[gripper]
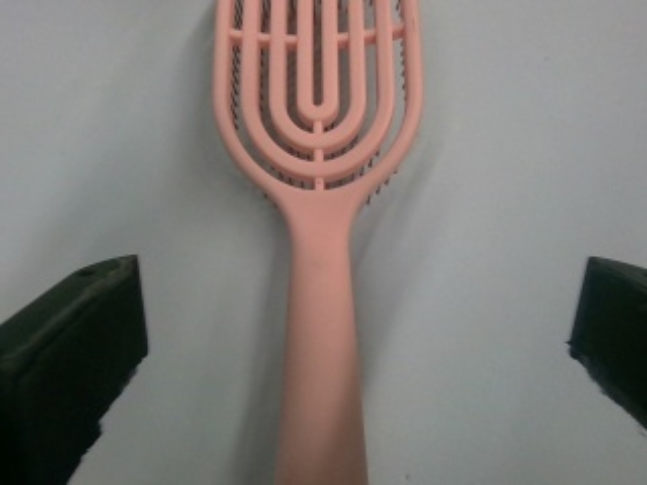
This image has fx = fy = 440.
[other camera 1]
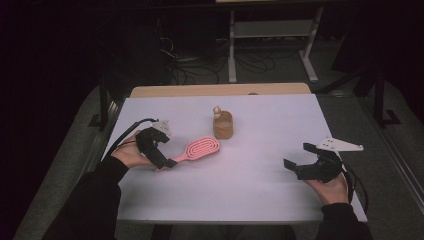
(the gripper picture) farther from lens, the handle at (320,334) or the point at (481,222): point at (481,222)
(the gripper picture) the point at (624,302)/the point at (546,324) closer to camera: point at (624,302)
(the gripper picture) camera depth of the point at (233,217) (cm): 17.6
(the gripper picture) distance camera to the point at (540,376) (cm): 16.9
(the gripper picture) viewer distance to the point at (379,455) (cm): 16.0
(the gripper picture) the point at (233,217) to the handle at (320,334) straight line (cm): 6.4
